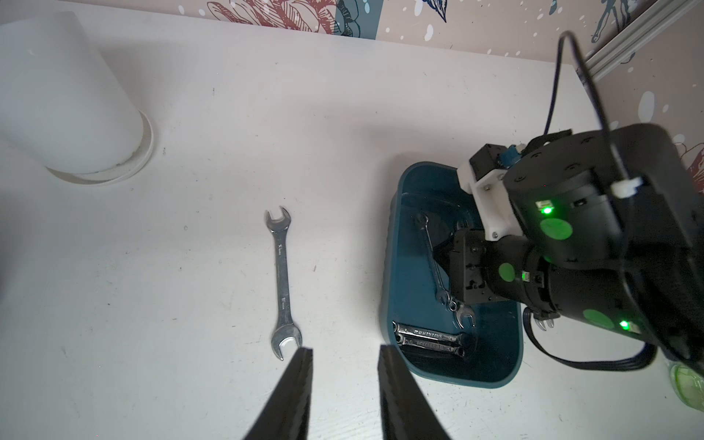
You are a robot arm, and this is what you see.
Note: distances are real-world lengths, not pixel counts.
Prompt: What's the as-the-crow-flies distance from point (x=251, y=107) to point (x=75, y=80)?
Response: Approx. 203 mm

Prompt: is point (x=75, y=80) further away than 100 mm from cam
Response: Yes

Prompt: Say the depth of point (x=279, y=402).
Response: Approx. 67 mm

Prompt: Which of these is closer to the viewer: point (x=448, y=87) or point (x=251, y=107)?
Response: Point (x=251, y=107)

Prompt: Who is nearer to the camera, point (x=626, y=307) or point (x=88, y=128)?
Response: Point (x=626, y=307)

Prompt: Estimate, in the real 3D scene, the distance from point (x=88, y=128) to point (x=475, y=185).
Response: Approx. 387 mm

